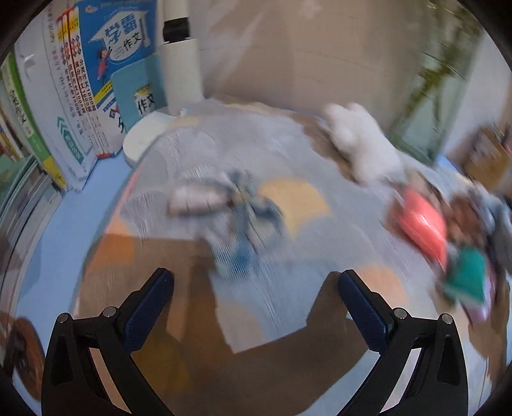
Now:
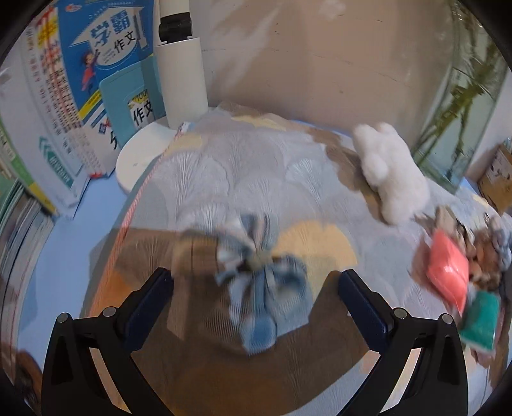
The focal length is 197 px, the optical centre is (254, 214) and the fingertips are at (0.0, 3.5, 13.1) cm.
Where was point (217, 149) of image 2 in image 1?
[209, 127]
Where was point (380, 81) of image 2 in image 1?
[354, 69]
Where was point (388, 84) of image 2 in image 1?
[362, 72]
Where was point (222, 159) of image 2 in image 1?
[213, 134]
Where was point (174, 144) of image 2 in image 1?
[174, 123]
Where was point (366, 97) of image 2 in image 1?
[342, 85]
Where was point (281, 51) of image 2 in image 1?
[266, 48]
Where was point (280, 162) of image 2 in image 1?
[262, 137]
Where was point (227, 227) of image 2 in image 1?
[216, 179]
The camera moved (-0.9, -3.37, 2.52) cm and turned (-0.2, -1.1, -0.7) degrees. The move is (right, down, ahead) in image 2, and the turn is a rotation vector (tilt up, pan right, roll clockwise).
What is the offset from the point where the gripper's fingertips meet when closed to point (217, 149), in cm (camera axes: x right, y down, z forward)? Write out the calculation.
Match in image 1: (209, 127)
Lens distortion: too large to triangulate
Estimated depth ≈ 14.5 cm
Right of the camera ≈ -2.9 cm
Down from the camera ≈ -5.0 cm
From the fingertips = (right, down, depth) - fingertips = (-2.9, -5.0, 14.5) - (0.0, 3.5, 13.1) = (-2.9, -8.5, 1.4) cm
Would closing now pinch that exact spot? no
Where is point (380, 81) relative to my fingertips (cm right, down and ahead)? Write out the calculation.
Match in image 1: (354, 69)
Lens distortion: too large to triangulate
Estimated depth ≈ 16.4 cm
Right of the camera ≈ 15.7 cm
Down from the camera ≈ -16.6 cm
From the fingertips = (right, down, depth) - fingertips = (15.7, -16.6, 16.4) - (0.0, 3.5, 13.1) = (15.7, -20.1, 3.3) cm
Would closing now pinch that exact spot? no
